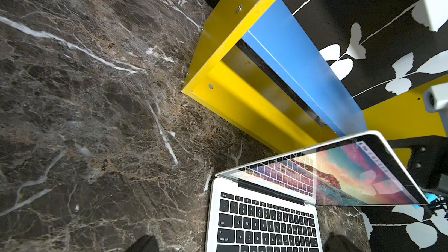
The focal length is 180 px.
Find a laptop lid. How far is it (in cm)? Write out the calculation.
Location: (349, 171)
Endpoints: (224, 171), (404, 167)
Size in pixels = sqrt((404 - 224)^2 + (171 - 167)^2) = 180 px
Physical size: about 20.2 cm
Distance = focal length * physical size / size in pixels = 180 * 20.2 / 180 = 20.2 cm
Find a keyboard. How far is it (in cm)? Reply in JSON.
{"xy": [267, 236], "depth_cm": 31.3}
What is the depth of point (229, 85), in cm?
37.1
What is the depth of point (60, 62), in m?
0.197
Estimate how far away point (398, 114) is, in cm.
49.7
